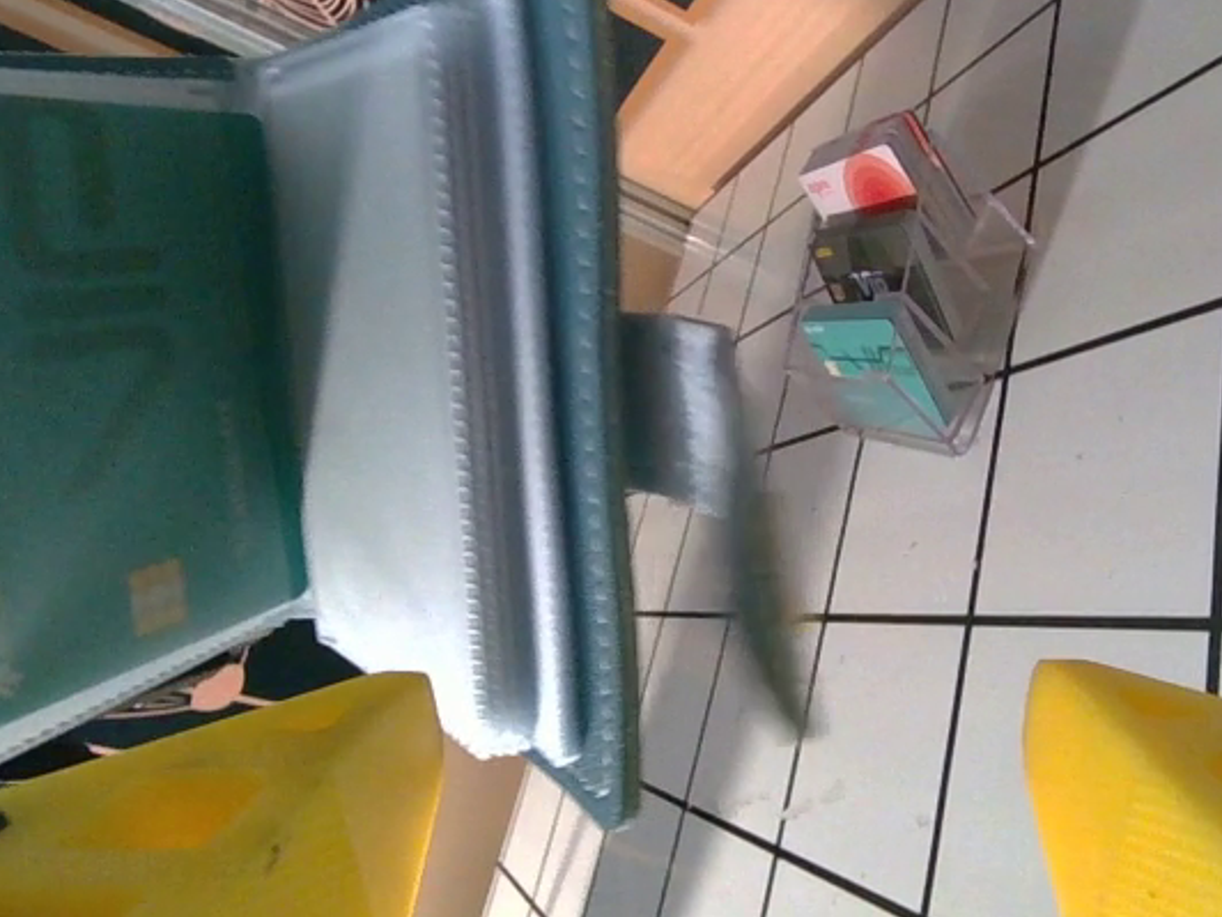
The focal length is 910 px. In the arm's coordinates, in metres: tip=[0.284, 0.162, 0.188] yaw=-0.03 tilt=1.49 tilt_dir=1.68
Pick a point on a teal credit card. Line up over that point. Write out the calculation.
Teal credit card: pixel (134, 428)
Going straight down, the gripper lands: right of the picture
Error right in the picture ≈ -0.046 m
Error up in the picture ≈ 0.050 m
Picture right, in the arm's axes = (cos(yaw), sin(yaw)) = (cos(-0.03), sin(-0.03)) = (1.000, -0.030)
Picture up, in the arm's axes = (-sin(yaw), cos(yaw)) = (0.030, 1.000)
Move = error right · picture right + error up · picture up = -0.046 · (1.000, -0.030) + 0.050 · (0.030, 1.000) = (-0.044, 0.051) m
Target = tip + move = (0.284, 0.162) + (-0.044, 0.051) = (0.240, 0.213) m
Length of the move = √((-0.044)² + 0.051²) = 0.067 m
Lined up to begin with (within 0.02 m)? 0.067 ≥ 0.02, so no
